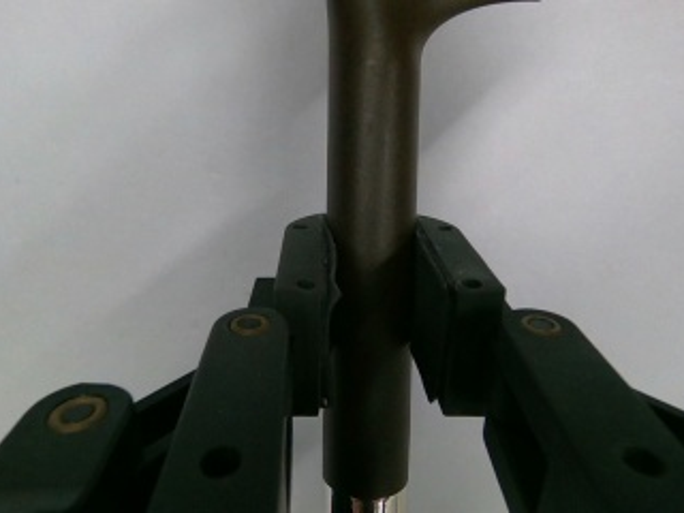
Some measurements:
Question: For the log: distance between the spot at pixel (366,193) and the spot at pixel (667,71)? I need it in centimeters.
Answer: 11.8

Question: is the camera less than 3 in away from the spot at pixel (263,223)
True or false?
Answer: false

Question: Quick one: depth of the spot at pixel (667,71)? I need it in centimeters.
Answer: 13.9

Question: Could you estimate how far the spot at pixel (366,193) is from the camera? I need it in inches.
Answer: 3.2

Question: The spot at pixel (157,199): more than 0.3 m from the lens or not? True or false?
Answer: false

